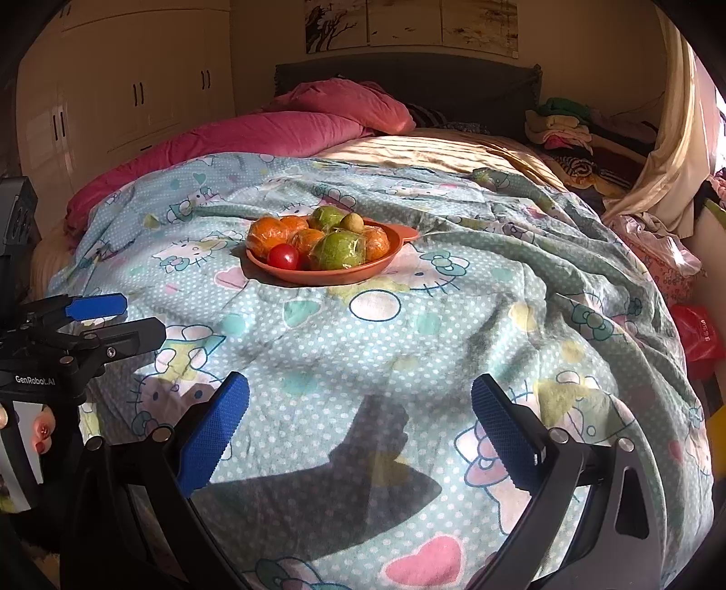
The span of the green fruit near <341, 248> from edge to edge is 4.0 cm.
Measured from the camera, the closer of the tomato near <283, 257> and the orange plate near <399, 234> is the tomato.
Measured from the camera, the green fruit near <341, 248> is 20.6 cm away.
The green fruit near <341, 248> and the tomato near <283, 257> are 5.4 cm apart.
